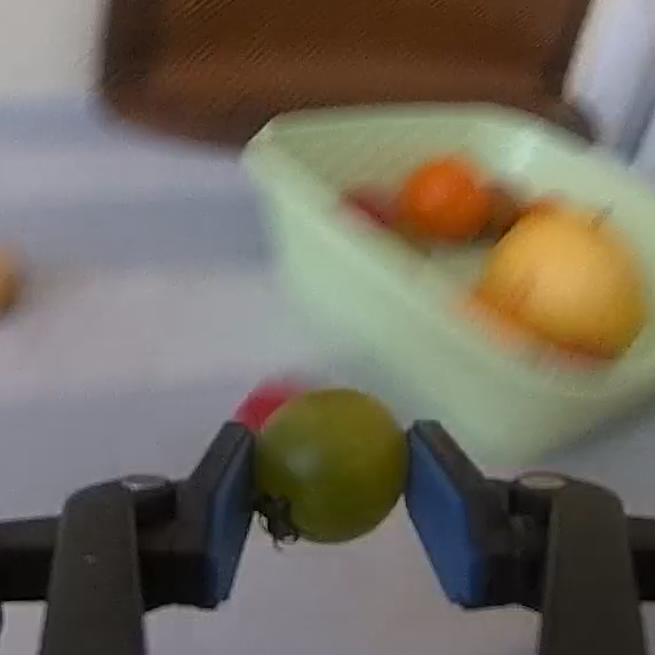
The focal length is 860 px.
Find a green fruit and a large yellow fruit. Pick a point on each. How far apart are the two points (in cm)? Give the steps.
Green fruit: pixel (330, 462), depth ≈ 14.2 cm
Large yellow fruit: pixel (565, 277), depth ≈ 29.4 cm
Difference in the image plane ≈ 8.5 cm
Depth difference = 29.4 − 14.2 = 15.2 cm
Distance = √(difference in the image plane² + depth difference²) = √(8.5² + 15.2²) = 17.4 cm
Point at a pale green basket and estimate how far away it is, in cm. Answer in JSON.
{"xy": [393, 303], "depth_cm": 26.8}
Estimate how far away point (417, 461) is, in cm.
13.9
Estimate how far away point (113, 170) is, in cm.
39.6
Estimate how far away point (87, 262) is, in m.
0.32
